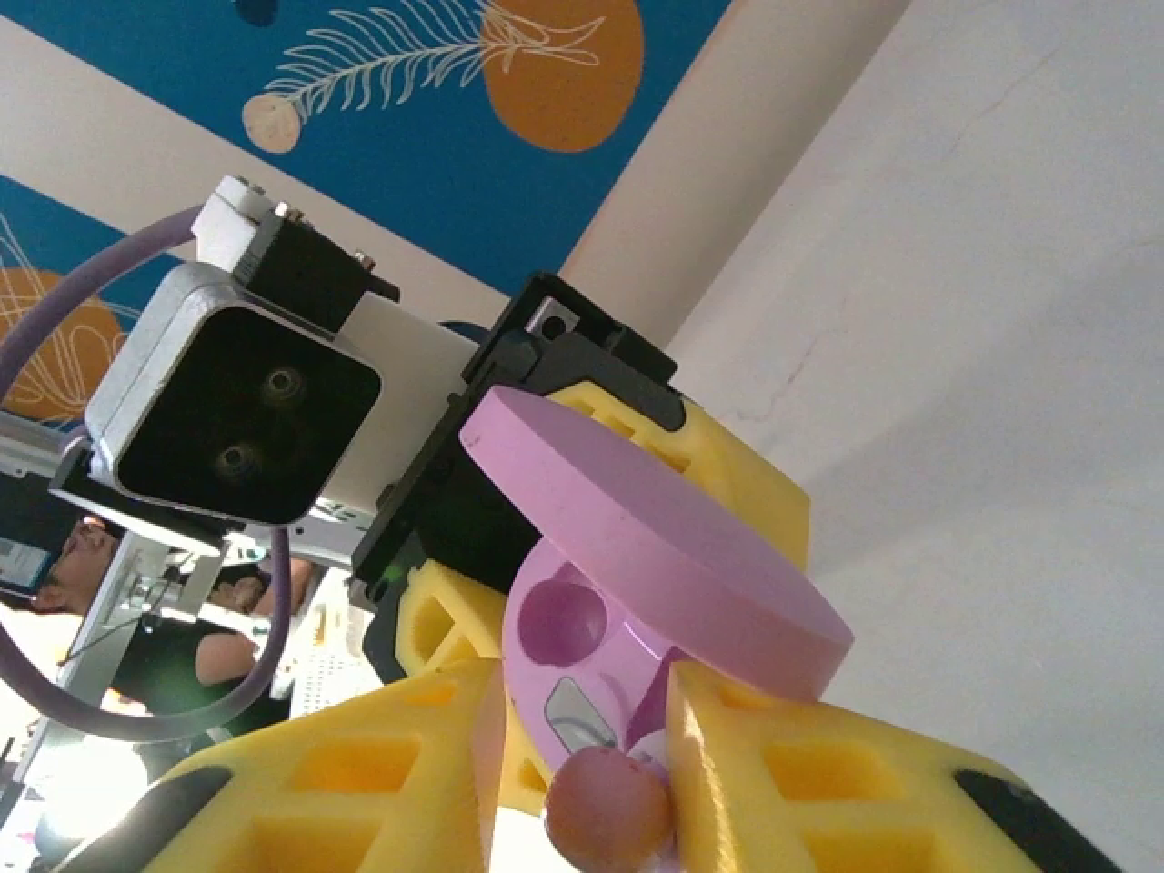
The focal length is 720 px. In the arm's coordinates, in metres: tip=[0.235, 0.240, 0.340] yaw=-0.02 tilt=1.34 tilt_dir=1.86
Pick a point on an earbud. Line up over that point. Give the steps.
Earbud: at (608, 813)
Spot straight below the gripper: (647, 709)
Offset right in the image ≈ 0.006 m (as if seen from straight overhead; perspective puts the point's pixel left of the landing spot)
Offset up in the image ≈ -0.016 m
Image right, in the arm's axes = (cos(yaw), sin(yaw)) = (cos(-0.02), sin(-0.02)) = (1.000, -0.020)
Image up, in the arm's axes = (-sin(yaw), cos(yaw)) = (0.020, 1.000)
Move = offset right × image right + offset up × image up = 0.006 × (1.000, -0.020) + (-0.016) × (0.020, 1.000) = (0.006, -0.016) m
Target = tip + move = (0.235, 0.240) + (0.006, -0.016) = (0.241, 0.224) m
Length of the move = √(0.006² + (-0.016)²) = 0.017 m
Lined up before the move (within 0.02 m)? 0.017 < 0.02, so yes
